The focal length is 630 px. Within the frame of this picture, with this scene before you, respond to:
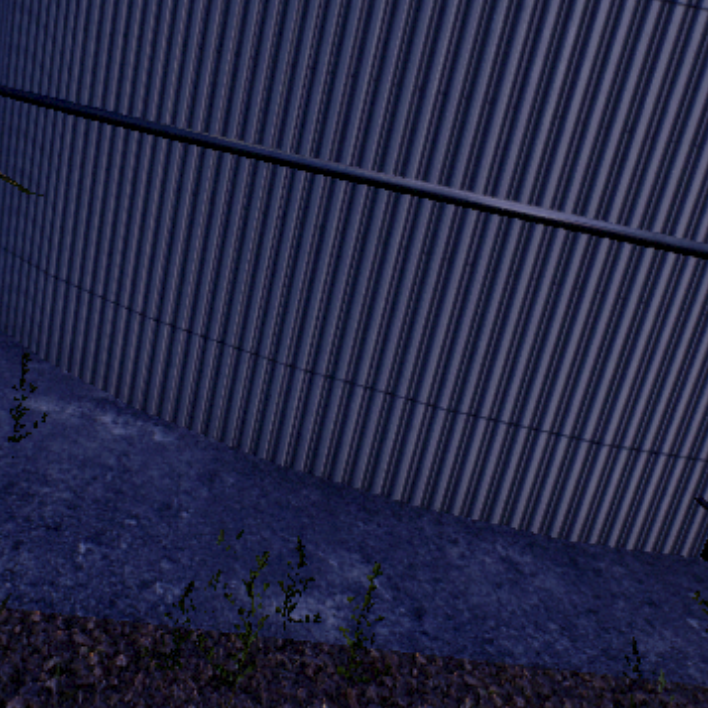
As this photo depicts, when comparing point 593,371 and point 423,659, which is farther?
point 593,371

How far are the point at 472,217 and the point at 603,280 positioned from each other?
3.96ft

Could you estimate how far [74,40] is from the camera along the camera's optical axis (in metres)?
5.96

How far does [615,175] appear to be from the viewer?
16.7ft

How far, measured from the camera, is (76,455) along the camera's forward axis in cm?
543

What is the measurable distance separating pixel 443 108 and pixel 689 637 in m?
4.48

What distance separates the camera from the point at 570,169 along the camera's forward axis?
507 cm

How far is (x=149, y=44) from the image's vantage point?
18.2 feet

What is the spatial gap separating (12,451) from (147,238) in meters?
2.23

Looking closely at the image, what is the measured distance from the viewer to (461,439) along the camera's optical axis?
583cm

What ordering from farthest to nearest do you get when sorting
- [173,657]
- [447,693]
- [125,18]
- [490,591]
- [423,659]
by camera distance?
[125,18] > [490,591] > [423,659] > [447,693] > [173,657]

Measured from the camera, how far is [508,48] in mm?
4799

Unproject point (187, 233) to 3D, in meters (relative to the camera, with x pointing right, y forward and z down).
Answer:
(-1.59, 5.81, -1.16)

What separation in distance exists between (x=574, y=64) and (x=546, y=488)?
11.9 ft

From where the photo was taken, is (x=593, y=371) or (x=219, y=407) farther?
(x=219, y=407)

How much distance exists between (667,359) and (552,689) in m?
2.83

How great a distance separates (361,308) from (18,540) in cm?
314

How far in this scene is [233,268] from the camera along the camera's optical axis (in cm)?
576

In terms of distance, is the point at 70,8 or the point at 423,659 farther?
the point at 70,8

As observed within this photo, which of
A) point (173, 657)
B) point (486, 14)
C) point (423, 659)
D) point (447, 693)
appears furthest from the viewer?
point (486, 14)

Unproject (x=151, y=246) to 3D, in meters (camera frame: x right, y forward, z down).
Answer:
(-1.98, 5.98, -1.06)

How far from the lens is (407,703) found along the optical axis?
3.83m

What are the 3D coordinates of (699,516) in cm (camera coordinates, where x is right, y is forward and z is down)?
(314, 627, 144)
